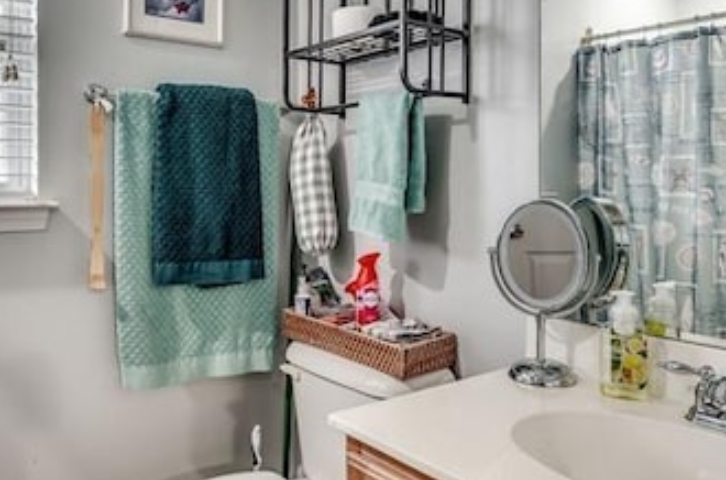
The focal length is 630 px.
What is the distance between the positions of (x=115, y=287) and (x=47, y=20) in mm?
714

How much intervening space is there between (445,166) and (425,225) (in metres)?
0.16

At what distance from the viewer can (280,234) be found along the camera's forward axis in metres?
1.95

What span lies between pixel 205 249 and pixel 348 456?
0.78m

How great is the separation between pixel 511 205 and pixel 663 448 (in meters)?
0.54

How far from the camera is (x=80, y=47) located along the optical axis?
150 centimetres

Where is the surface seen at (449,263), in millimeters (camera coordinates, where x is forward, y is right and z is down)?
(1594, 195, 48)

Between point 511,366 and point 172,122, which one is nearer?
point 511,366

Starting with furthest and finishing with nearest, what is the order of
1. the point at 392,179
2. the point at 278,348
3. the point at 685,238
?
1. the point at 278,348
2. the point at 392,179
3. the point at 685,238

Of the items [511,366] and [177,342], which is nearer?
[511,366]

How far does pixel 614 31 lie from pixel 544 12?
0.47ft

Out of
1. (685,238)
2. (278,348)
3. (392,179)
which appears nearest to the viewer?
(685,238)

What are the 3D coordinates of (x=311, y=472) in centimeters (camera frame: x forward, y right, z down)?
(168, -15, 58)

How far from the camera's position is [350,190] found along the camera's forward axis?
183cm

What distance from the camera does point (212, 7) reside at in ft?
5.71

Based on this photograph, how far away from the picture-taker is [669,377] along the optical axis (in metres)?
1.26

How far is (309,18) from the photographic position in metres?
1.87

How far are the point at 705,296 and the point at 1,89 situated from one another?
61.1 inches

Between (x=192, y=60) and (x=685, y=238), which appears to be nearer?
(x=685, y=238)

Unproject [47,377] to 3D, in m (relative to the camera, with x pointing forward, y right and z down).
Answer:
(1.53, -0.81, 0.35)

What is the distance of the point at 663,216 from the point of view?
4.24 ft

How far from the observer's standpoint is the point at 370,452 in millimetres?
1064

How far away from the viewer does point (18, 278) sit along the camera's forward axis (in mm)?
1459
